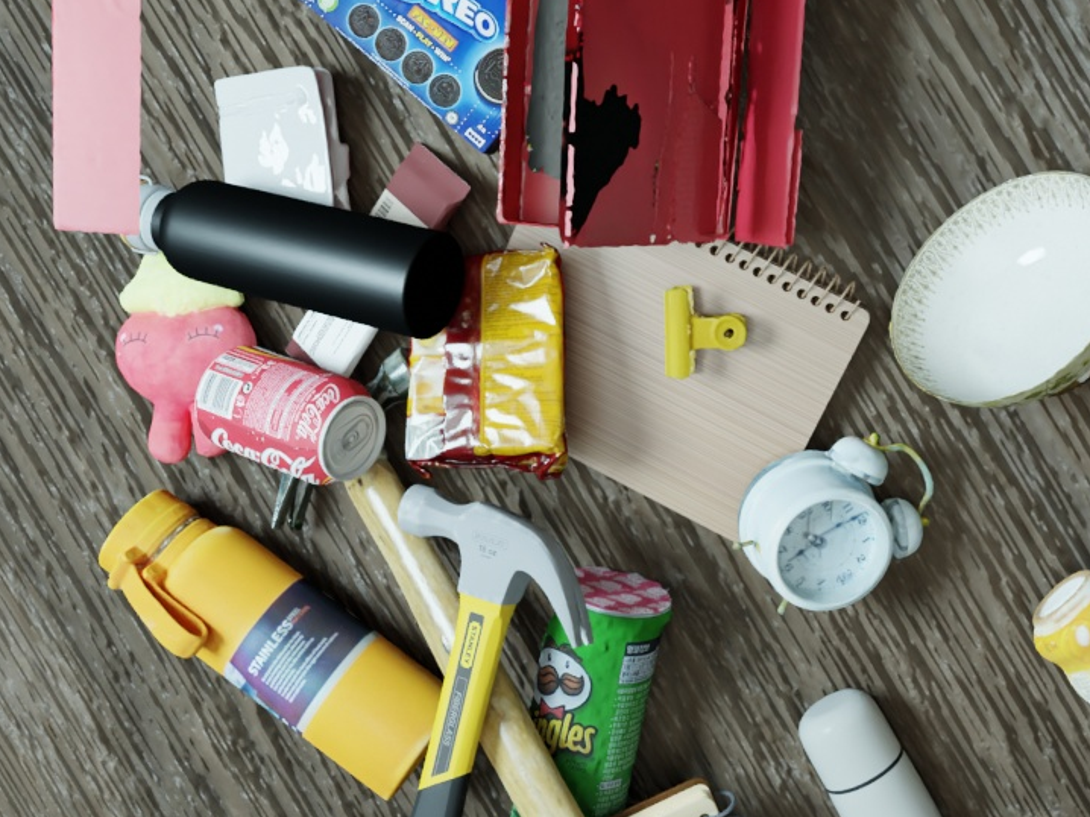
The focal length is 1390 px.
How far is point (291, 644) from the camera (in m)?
0.815
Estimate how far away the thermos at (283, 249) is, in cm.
80.6
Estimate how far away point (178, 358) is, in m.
0.844
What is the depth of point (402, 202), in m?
0.842
